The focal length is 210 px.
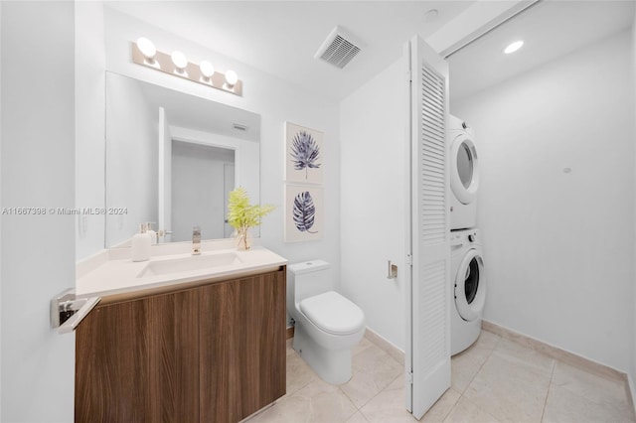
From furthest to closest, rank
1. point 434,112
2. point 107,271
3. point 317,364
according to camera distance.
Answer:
1. point 317,364
2. point 434,112
3. point 107,271

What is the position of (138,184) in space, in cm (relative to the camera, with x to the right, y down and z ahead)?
(-115, -18, 133)

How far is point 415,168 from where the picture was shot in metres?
1.13

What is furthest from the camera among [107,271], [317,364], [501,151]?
[501,151]

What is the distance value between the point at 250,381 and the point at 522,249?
2345mm

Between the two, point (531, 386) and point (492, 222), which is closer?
point (531, 386)

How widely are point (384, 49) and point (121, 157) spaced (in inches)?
76.5

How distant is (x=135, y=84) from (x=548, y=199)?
3.16 metres

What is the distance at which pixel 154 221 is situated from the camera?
55.3 inches

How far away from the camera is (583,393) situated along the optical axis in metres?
1.30

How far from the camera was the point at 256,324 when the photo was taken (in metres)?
1.15

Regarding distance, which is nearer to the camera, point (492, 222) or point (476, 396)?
point (476, 396)

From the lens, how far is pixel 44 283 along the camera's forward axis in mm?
417

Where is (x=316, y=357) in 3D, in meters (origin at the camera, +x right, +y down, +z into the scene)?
(-0.01, 1.07, 1.52)

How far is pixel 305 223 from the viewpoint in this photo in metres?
2.00

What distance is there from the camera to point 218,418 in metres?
1.04

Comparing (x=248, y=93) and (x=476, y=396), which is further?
(x=248, y=93)

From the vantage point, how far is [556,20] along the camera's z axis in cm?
131

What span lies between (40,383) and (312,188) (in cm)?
180

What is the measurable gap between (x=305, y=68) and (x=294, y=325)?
2.25 m

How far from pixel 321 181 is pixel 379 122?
744 mm

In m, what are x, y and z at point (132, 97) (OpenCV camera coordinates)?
(-1.20, -0.73, 1.34)

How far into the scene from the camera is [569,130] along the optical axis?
158 centimetres
